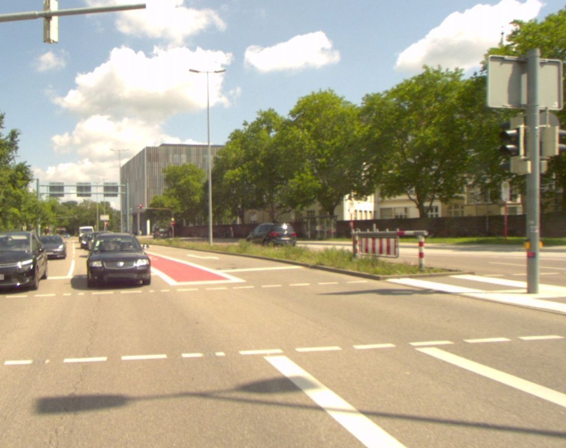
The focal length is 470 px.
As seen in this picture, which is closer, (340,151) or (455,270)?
(455,270)

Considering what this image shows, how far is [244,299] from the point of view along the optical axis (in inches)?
426

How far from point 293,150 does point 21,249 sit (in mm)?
47962

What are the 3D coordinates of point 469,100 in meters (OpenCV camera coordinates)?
(15.44, -11.02, 49.79)

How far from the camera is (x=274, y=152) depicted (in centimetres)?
6153

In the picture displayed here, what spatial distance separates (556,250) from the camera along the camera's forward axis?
25.9m

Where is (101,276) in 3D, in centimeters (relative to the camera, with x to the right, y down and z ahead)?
(-452, 132, 1101)

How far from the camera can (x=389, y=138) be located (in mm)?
50556

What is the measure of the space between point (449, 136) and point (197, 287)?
3955 centimetres

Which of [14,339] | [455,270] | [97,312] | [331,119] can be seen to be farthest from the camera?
[331,119]

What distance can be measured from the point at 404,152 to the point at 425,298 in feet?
161

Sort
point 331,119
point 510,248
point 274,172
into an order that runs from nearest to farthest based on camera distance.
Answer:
point 510,248 < point 331,119 < point 274,172

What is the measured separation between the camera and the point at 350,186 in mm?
61601

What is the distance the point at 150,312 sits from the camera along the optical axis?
899cm

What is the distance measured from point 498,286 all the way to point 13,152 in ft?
216

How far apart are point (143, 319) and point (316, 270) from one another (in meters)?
8.84

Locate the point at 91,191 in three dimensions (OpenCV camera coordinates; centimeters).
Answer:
(-2287, -397, 5246)

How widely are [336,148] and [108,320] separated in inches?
2016

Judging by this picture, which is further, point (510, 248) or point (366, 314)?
point (510, 248)

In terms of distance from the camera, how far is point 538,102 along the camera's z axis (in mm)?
10607

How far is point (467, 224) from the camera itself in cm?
5266

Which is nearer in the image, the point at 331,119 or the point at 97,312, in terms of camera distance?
the point at 97,312

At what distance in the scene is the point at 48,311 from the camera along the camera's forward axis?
876cm
